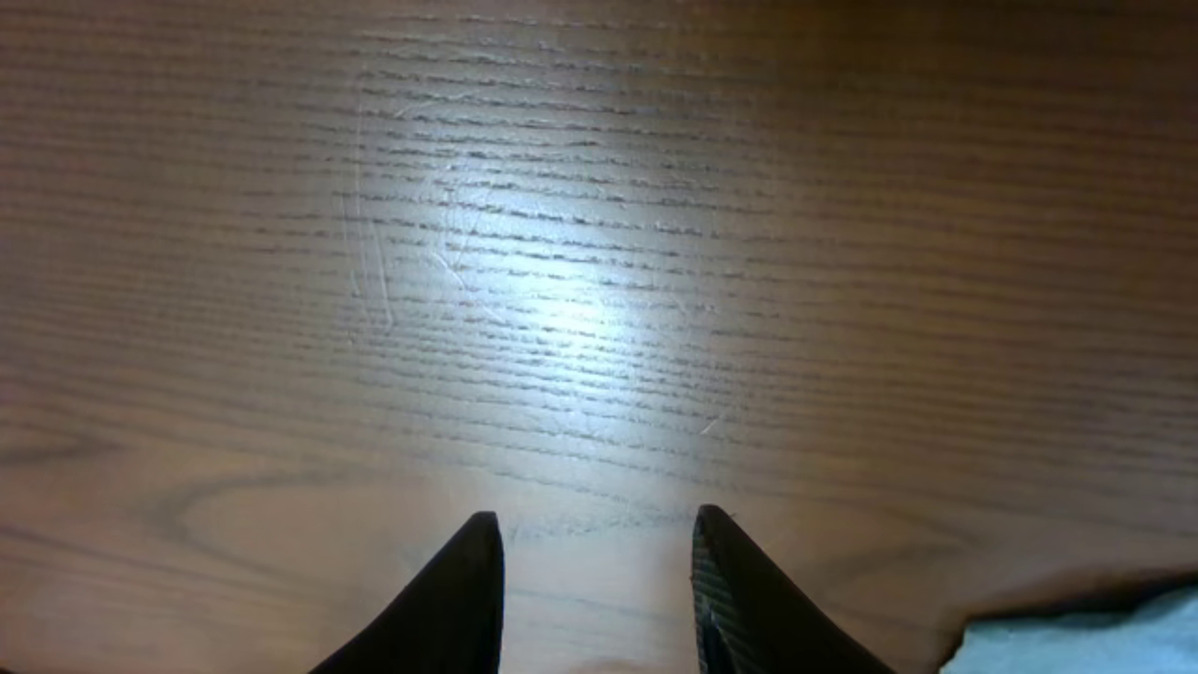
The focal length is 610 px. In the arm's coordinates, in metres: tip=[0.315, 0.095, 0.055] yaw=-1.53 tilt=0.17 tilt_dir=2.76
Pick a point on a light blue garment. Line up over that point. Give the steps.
Light blue garment: at (1142, 643)
Going straight down, the gripper lands at: (614, 321)
Error right in the image ≈ 0.176 m
Error up in the image ≈ -0.110 m
Image right, in the arm's axes = (cos(yaw), sin(yaw)) = (cos(-1.53), sin(-1.53)) = (0.041, -0.999)
Image up, in the arm's axes = (-sin(yaw), cos(yaw)) = (0.999, 0.041)
Move = error right * image right + error up * image up = 0.176 * (0.041, -0.999) + (-0.110) * (0.999, 0.041) = (-0.103, -0.180) m
Goal = tip + move = (0.315, 0.095) + (-0.103, -0.180) = (0.212, -0.085) m
Length of the move = sqrt((-0.103)^2 + (-0.180)^2) = 0.207 m
Lined up to begin with (within 0.02 m)? 0.207 >= 0.02, so no
